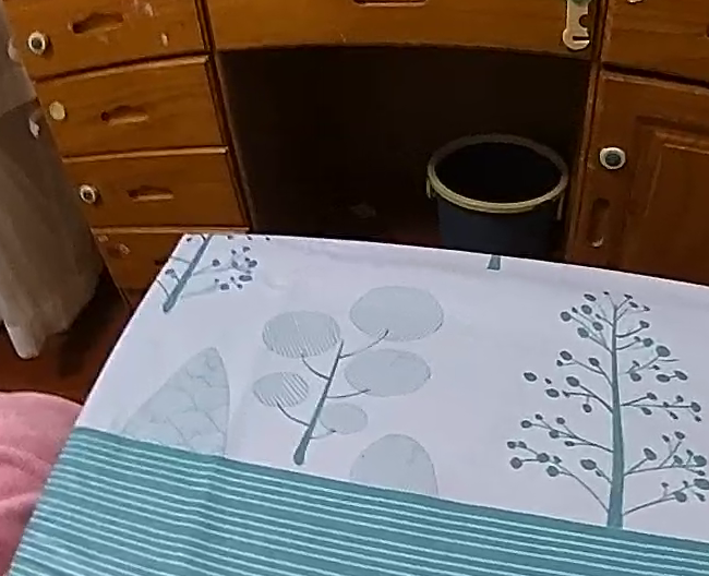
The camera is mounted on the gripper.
- Which is closer: the spot at [488, 472], the spot at [699, 19]?
- The spot at [488, 472].
- Any idea how far the spot at [349, 213] is from the spot at [101, 524]?
- 1216 mm.
- Depth estimate for the spot at [349, 213], please.
- 1445 mm.
